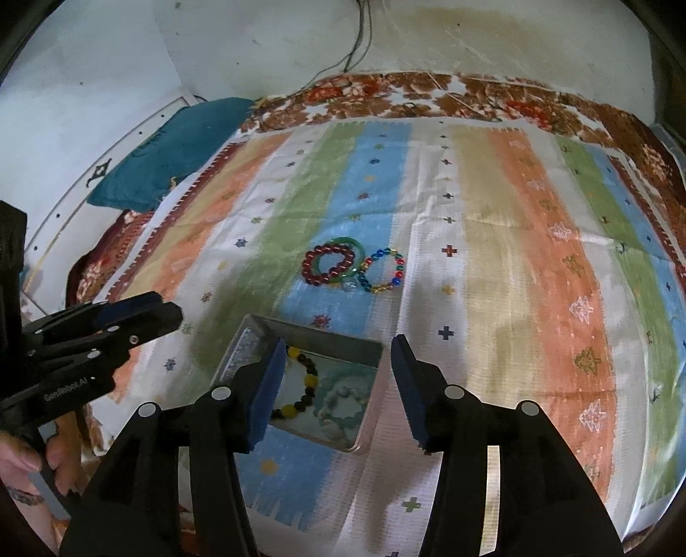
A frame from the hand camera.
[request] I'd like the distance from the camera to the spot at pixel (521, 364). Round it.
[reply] 22 centimeters.
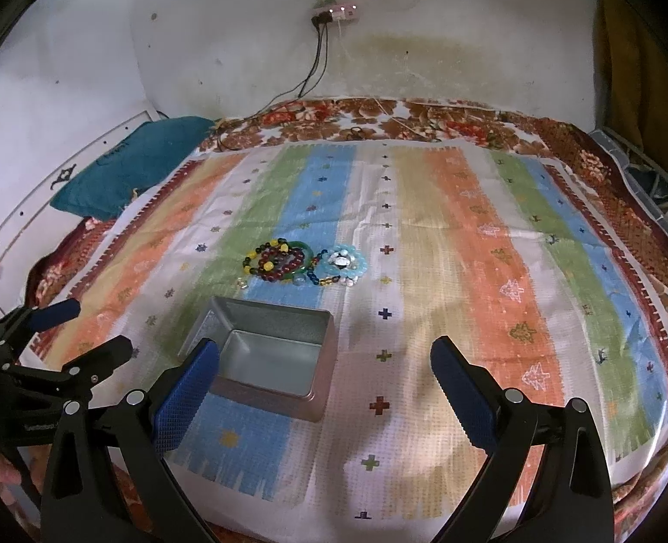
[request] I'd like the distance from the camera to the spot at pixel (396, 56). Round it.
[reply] 72 centimeters.
